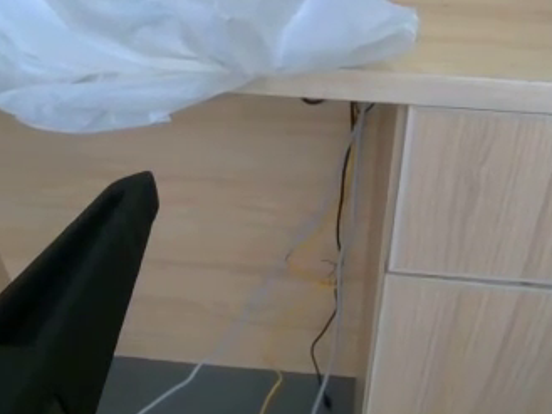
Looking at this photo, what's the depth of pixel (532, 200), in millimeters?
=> ~335 mm
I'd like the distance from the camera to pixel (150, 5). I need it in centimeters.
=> ~22.8 cm
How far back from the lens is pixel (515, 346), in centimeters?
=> ~41.4 cm
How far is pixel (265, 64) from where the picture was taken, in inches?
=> ~9.2 in
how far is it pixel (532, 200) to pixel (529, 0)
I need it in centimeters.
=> ~16.5 cm
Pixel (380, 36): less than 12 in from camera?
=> yes
